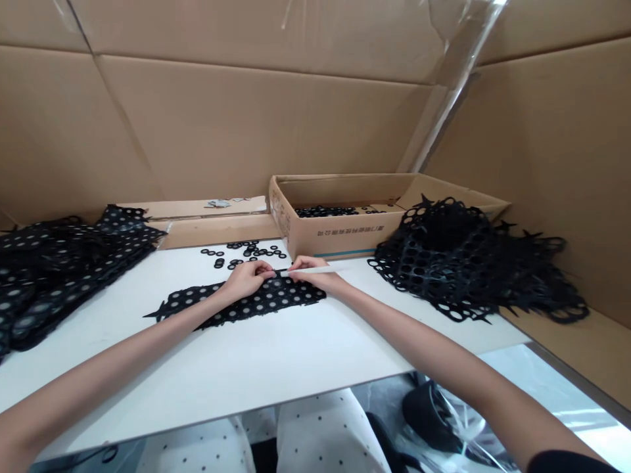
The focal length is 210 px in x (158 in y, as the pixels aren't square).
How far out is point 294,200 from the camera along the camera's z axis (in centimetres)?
63.3

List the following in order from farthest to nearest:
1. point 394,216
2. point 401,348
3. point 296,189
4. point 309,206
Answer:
point 309,206, point 296,189, point 394,216, point 401,348

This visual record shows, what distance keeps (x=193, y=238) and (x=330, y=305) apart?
0.401 metres

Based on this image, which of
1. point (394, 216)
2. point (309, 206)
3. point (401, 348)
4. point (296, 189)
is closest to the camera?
point (401, 348)

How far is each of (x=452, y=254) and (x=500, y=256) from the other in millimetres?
82

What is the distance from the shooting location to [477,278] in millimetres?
395

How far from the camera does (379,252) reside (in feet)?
1.670

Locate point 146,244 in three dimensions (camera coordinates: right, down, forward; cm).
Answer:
(-38.4, 2.5, 42.8)

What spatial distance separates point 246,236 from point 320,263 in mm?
261

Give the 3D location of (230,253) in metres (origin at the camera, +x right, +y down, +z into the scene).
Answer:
(-0.204, 0.053, 0.474)

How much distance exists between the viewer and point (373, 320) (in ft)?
1.091

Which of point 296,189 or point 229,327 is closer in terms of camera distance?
point 229,327

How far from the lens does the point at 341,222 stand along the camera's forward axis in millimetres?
391

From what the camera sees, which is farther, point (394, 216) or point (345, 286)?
point (394, 216)

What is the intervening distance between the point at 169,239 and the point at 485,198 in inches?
31.33

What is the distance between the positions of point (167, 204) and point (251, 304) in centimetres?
58.7

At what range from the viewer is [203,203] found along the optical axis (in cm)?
69.6

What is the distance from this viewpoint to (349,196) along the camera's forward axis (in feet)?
2.271

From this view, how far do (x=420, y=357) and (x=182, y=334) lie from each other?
315mm

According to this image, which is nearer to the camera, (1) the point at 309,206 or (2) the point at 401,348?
(2) the point at 401,348

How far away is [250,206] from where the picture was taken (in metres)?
0.704

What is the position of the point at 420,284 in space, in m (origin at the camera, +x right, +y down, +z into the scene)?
(0.194, 0.121, 0.414)

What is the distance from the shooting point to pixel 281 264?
461 millimetres
